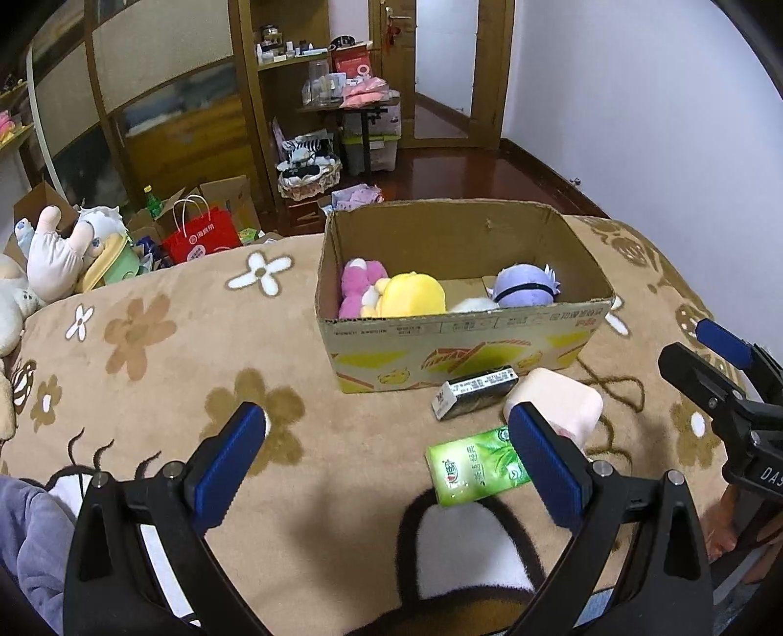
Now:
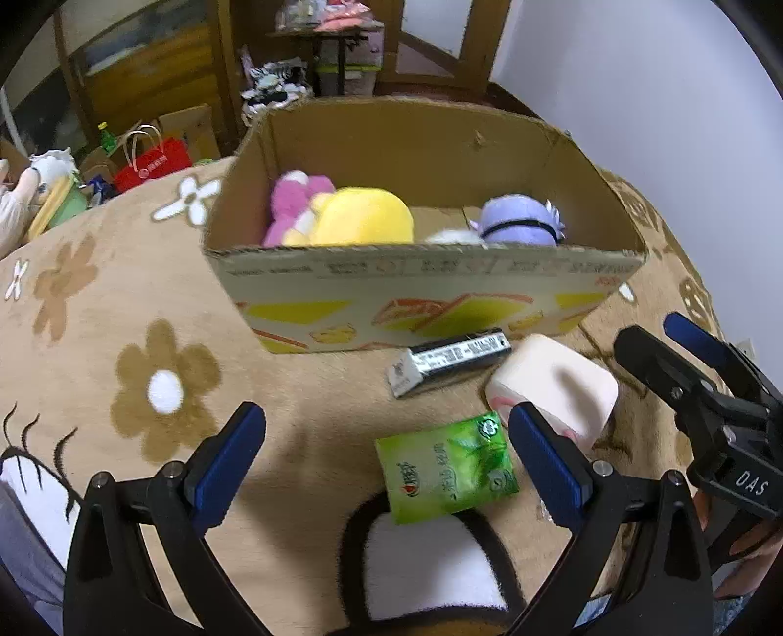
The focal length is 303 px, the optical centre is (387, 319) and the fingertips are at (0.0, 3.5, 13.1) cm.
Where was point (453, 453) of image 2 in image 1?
[481, 452]
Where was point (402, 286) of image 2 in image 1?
[440, 340]
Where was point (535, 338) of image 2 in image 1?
[537, 371]
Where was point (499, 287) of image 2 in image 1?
[504, 336]
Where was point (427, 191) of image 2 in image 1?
[454, 266]
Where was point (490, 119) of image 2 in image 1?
[496, 207]
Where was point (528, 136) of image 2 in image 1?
[526, 216]
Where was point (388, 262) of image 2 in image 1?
[432, 325]
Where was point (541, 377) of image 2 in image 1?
[543, 399]
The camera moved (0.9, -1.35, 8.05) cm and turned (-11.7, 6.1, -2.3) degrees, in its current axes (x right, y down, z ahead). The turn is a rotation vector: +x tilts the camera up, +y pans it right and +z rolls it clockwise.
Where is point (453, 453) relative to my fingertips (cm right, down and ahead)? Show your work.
Match in image 1: (481, 452)
Lens distortion: too large to triangulate
Depth by eye ~ 15.2 cm
Right of the camera ~ 3.6 cm
Down from the camera ~ 7.3 cm
From the fingertips = (right, down, depth) - fingertips = (3.6, 7.3, 15.2) - (0.0, 3.5, 13.1) = (3.6, 3.8, 2.1) cm
Would the fingertips close on that exact spot? no
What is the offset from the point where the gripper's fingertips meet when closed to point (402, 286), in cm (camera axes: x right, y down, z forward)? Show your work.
Match in image 1: (440, 340)
Lens distortion: small
Corrected for the turn = (440, 340) rotated by (11.7, -6.1, 2.3) degrees = (408, 279)
Parallax in y = 279 - 286 = -7 px, too small to triangulate
Depth by eye ~ 13.6 cm
Right of the camera = (x - centre x) * depth / focal length = (402 - 387) * 13.6 / 303 = 0.7 cm
Down from the camera = (y - centre y) * depth / focal length = (286 - 319) * 13.6 / 303 = -1.5 cm
From the fingertips = (right, down, depth) - fingertips = (0.7, -1.5, 13.6) - (0.0, 3.5, 13.1) = (0.7, -5.0, 0.5) cm
Would the fingertips close on that exact spot? no
